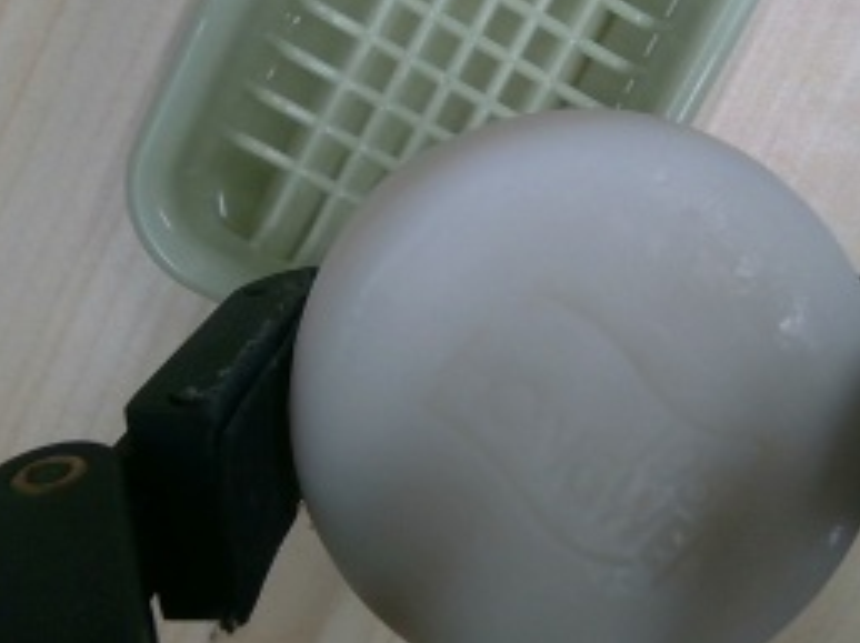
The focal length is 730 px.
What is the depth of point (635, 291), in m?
0.07
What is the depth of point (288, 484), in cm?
8.1
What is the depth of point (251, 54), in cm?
13.6
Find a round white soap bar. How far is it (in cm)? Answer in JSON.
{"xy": [588, 374], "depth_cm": 7.0}
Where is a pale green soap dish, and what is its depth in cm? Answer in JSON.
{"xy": [431, 1], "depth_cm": 14.5}
